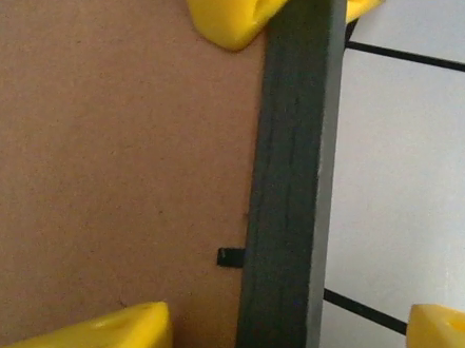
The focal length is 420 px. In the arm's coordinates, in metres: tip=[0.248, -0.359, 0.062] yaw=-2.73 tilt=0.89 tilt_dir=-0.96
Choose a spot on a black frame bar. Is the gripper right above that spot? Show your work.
Black frame bar: pixel (290, 181)
Going straight down, the gripper lands at: (288, 324)
Error right in the image ≈ 0.005 m
Error up in the image ≈ 0.027 m
Image right, in the arm's axes = (cos(yaw), sin(yaw)) = (cos(-2.73), sin(-2.73)) = (-0.916, -0.400)
Image up, in the arm's axes = (-sin(yaw), cos(yaw)) = (0.400, -0.916)
Move = error right × image right + error up × image up = 0.005 × (-0.916, -0.400) + 0.027 × (0.400, -0.916) = (0.006, -0.027) m
Goal = tip + move = (0.248, -0.359) + (0.006, -0.027) = (0.254, -0.386) m
Distance to move = √(0.006² + (-0.027)²) = 0.028 m
Lined up (within 0.02 m)? 0.028 ≥ 0.02, so no
